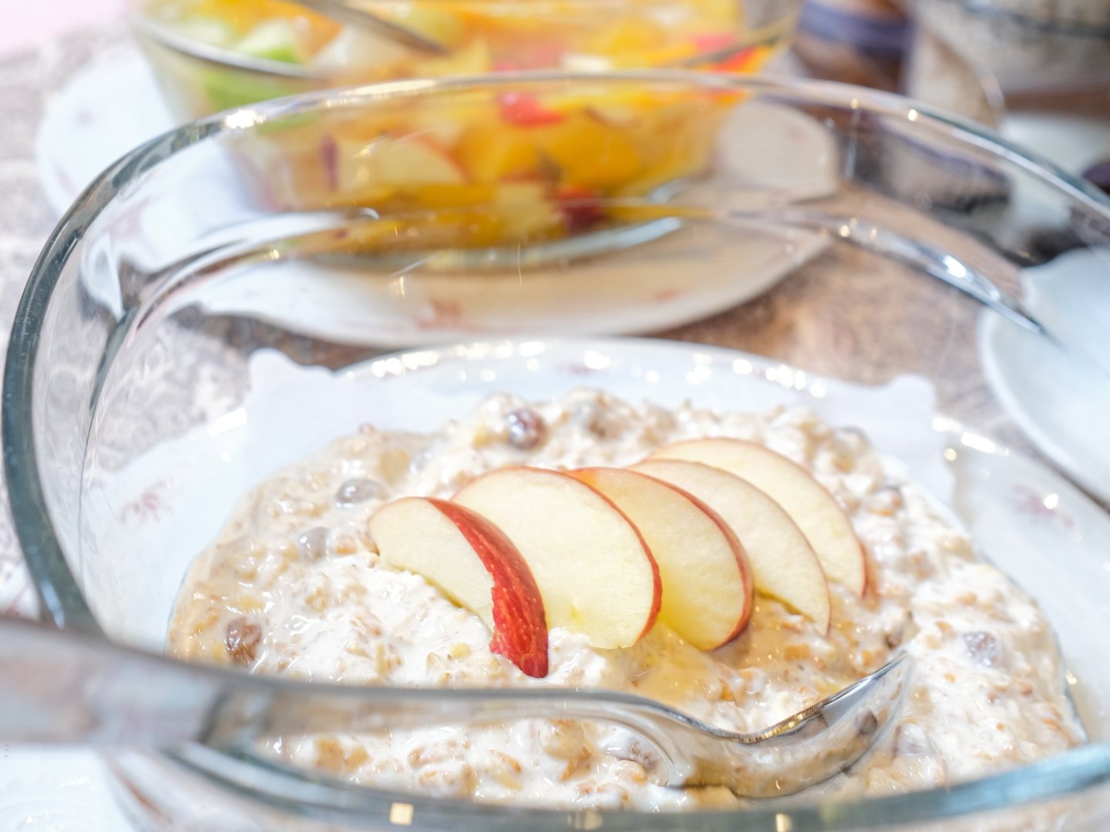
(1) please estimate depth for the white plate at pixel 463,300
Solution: Somewhere near 537 mm.
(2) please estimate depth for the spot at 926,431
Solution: Somewhere near 507 mm.
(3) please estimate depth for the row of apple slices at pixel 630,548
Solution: Somewhere near 411 mm.
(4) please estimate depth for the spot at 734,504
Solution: Somewhere near 439 mm.
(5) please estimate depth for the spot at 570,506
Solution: Somewhere near 422 mm.
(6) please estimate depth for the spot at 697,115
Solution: Somewhere near 538 mm.
